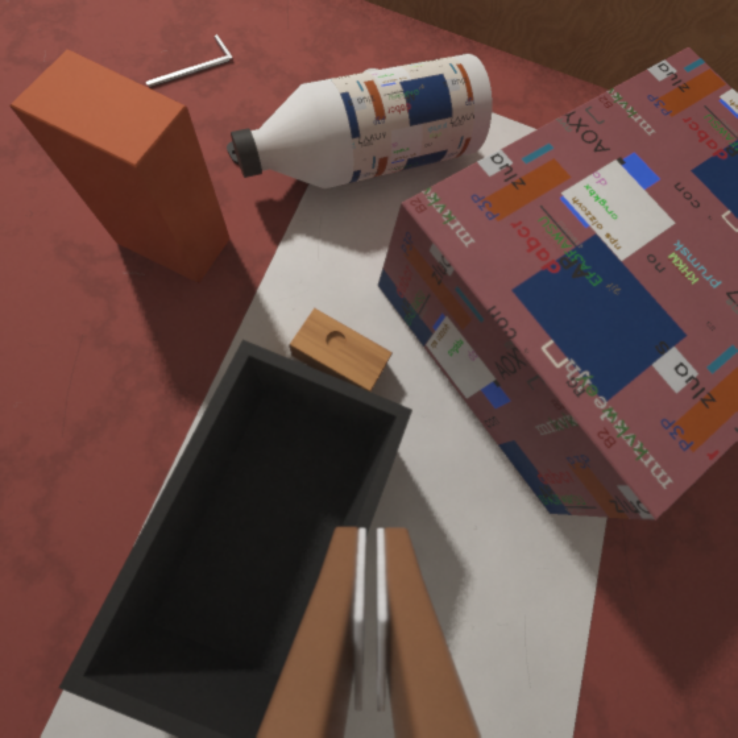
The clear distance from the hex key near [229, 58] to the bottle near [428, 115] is 0.103 m.
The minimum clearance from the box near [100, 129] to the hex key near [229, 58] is 0.108 m.
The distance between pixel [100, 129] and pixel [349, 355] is 0.174 m.
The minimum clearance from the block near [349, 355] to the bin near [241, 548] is 0.016 m.
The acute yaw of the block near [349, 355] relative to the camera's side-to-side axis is 29°.
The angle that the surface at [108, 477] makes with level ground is 0°.
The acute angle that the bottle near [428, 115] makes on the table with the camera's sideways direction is 21°.
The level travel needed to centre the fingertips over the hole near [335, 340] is 0.118 m.
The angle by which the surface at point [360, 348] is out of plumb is 90°.
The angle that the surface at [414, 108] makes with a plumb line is 57°.
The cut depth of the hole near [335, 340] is 0.003 m.
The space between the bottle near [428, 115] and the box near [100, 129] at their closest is 0.034 m.
